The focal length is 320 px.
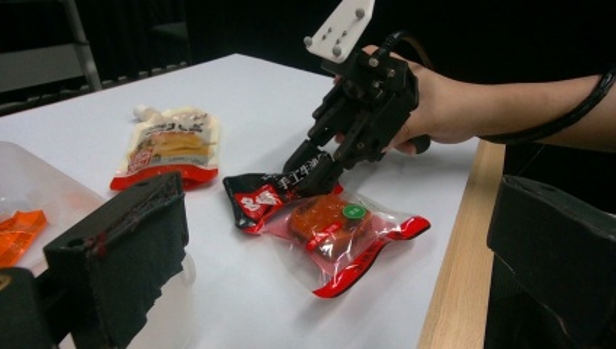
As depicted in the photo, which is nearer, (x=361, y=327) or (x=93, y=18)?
(x=361, y=327)

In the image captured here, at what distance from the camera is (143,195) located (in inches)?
2.95

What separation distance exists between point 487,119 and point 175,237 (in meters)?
0.30

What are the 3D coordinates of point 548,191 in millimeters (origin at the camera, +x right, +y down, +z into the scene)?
(59, 4, 77)

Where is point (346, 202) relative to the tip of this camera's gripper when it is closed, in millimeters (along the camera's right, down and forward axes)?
(21, 15, 139)

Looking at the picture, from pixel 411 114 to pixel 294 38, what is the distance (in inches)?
45.40

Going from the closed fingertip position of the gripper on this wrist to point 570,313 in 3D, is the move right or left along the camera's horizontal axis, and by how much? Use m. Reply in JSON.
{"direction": "right", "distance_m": 0.046}

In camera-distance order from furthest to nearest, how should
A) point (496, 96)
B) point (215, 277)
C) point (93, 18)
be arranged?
point (93, 18) → point (496, 96) → point (215, 277)

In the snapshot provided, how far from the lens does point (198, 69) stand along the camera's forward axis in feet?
1.90

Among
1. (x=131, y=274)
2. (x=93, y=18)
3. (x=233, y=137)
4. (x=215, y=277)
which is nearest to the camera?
(x=131, y=274)

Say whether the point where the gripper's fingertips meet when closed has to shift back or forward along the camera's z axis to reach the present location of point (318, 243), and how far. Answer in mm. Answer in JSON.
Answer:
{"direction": "forward", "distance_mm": 105}

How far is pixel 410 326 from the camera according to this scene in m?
0.20

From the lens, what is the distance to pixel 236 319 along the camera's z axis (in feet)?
0.63

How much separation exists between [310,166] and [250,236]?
9.3 centimetres

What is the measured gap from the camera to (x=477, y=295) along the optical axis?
0.777 feet

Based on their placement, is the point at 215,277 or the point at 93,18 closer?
the point at 215,277

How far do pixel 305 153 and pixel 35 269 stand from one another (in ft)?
0.71

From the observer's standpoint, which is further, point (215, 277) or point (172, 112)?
point (172, 112)

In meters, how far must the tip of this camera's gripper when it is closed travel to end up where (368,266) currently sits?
0.11

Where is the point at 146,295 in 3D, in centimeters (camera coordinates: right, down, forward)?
(-3.7, 2.8, 7.2)

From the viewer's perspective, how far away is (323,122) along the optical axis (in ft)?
0.98

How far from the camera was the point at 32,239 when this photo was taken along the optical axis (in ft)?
0.73

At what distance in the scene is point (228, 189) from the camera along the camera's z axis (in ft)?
0.87

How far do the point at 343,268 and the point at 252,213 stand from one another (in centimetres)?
8.8

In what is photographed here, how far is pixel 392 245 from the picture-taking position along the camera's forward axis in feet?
0.82

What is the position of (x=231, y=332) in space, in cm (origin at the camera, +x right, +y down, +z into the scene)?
(-4.5, 9.2, 18.4)

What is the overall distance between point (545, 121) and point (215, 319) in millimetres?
336
